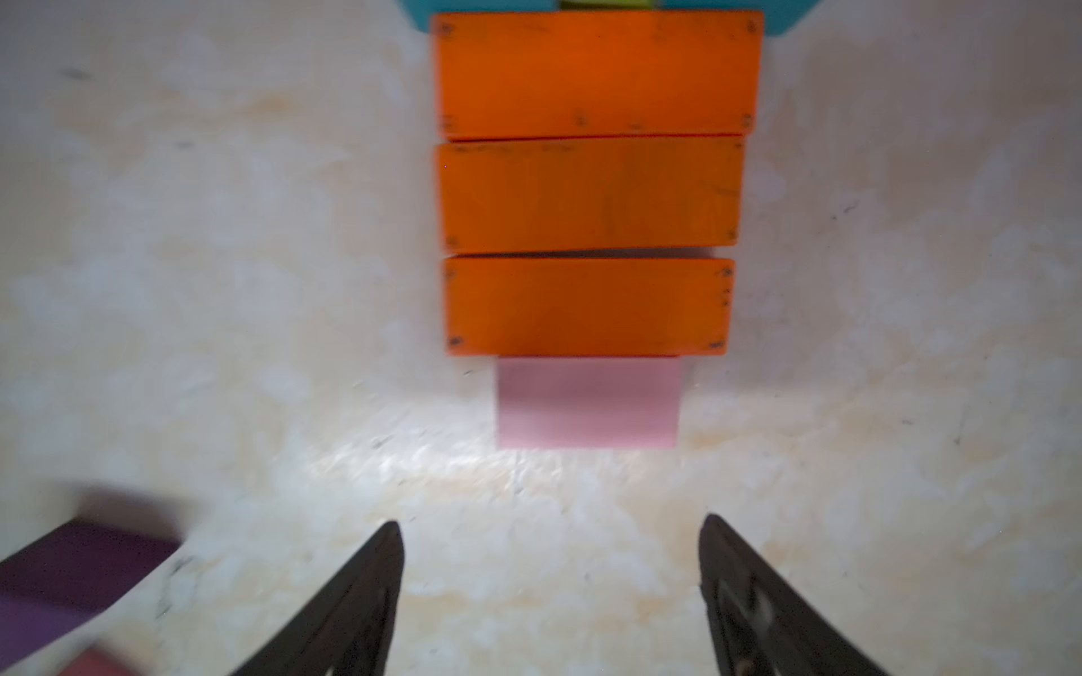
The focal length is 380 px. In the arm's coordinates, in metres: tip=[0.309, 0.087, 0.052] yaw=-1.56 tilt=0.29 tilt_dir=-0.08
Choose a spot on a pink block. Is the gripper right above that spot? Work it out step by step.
Pink block: pixel (589, 403)
Where the gripper would land: (539, 456)
Gap right in the image ~ 0.016 m
Gap up in the image ~ 0.023 m
Image right, in the arm's axes = (cos(yaw), sin(yaw)) = (cos(-1.56), sin(-1.56)) = (0.011, -1.000)
Image up, in the arm's axes = (-sin(yaw), cos(yaw)) = (1.000, 0.011)
Move = gap right * image right + gap up * image up = 0.016 * (0.011, -1.000) + 0.023 * (1.000, 0.011) = (0.023, -0.016) m
Goal = tip + move = (0.309, 0.087) + (0.023, -0.016) = (0.332, 0.071) m
Distance to move = sqrt(0.023**2 + (-0.016)**2) = 0.028 m
Lined up (within 0.02 m)? 0.028 >= 0.02, so no
